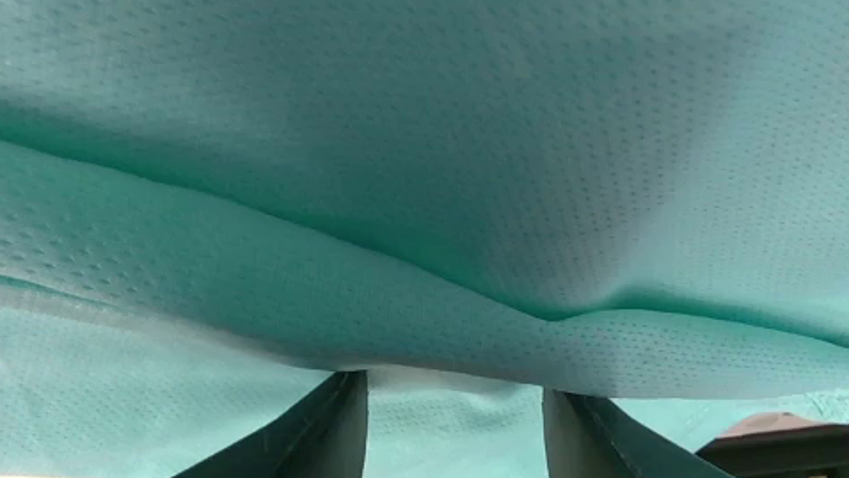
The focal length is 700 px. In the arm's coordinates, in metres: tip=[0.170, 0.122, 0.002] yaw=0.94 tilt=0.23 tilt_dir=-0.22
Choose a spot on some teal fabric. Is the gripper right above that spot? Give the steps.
Teal fabric: pixel (482, 130)
Where the gripper would land: (451, 370)
Error right in the image ≈ 0.005 m
Error up in the image ≈ 0.072 m
Image right, in the arm's axes = (cos(yaw), sin(yaw)) = (cos(0.94), sin(0.94)) = (0.590, 0.808)
Image up, in the arm's axes = (-sin(yaw), cos(yaw)) = (-0.808, 0.590)
Move = error right × image right + error up × image up = 0.005 × (0.590, 0.808) + 0.072 × (-0.808, 0.590) = (-0.055, 0.047) m
Goal = tip + move = (0.170, 0.122) + (-0.055, 0.047) = (0.115, 0.169) m
Distance to move = √((-0.055)² + 0.047²) = 0.072 m
Lined up (within 0.02 m)? 0.072 ≥ 0.02, so no
